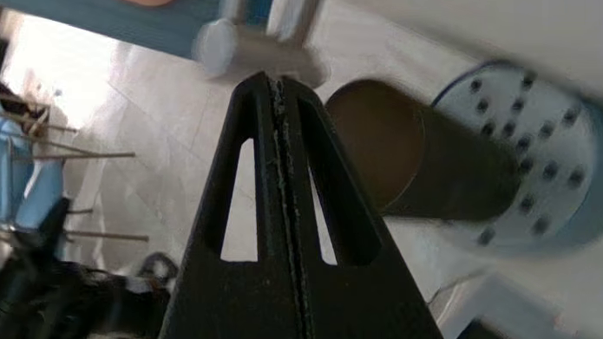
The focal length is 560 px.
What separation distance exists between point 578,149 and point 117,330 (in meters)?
0.687

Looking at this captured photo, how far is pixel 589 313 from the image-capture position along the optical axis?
35.2 cm

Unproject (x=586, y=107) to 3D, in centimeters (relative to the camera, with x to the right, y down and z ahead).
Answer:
(16.6, -3.8, 35.3)

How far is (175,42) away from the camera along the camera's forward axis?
49.78 inches

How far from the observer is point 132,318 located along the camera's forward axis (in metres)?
0.834

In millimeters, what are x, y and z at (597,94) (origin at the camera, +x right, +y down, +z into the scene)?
(168, -44, 344)

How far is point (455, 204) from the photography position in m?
0.344

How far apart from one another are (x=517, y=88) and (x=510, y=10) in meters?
0.154

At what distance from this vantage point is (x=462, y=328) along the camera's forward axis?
40.0cm

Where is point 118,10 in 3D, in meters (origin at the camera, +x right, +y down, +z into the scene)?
(-0.415, -0.359, 1.196)

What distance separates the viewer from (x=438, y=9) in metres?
0.244

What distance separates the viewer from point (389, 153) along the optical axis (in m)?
0.334

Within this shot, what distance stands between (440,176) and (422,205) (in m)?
0.019

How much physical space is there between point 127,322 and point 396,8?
722 millimetres

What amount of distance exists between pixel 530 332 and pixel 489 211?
7.5cm

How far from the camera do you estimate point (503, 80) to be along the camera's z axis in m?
0.402

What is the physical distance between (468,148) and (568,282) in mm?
102

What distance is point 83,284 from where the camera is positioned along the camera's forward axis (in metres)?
0.773
